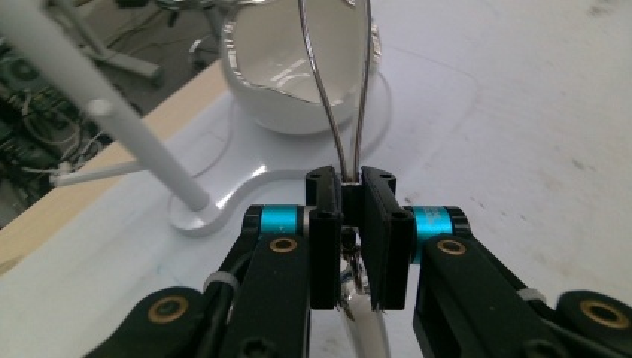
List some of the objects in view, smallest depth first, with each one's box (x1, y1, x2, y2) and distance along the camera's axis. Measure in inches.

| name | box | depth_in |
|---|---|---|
| white plastic stand | [0, 0, 219, 215] | 5.5 |
| white plastic stand | [168, 73, 391, 236] | 12.0 |
| white bowl | [221, 0, 380, 134] | 12.3 |

